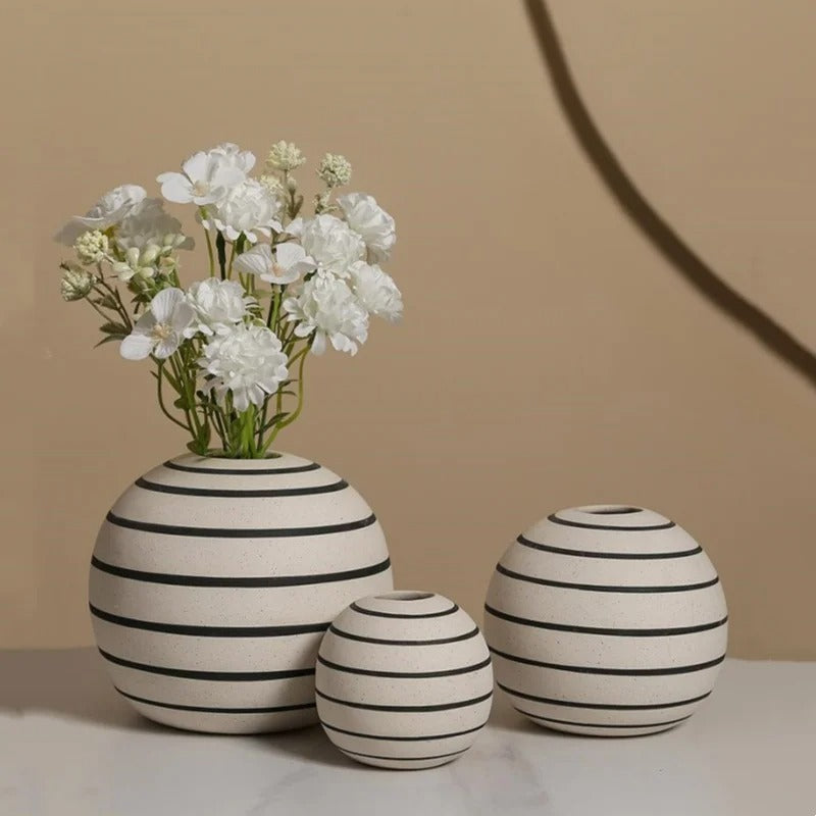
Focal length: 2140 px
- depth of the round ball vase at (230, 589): 115.7cm
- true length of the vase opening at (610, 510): 3.6cm
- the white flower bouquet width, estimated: 17.9cm
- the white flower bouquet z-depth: 115.6cm
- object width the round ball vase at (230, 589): 16.8cm
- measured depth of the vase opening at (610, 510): 121.9cm
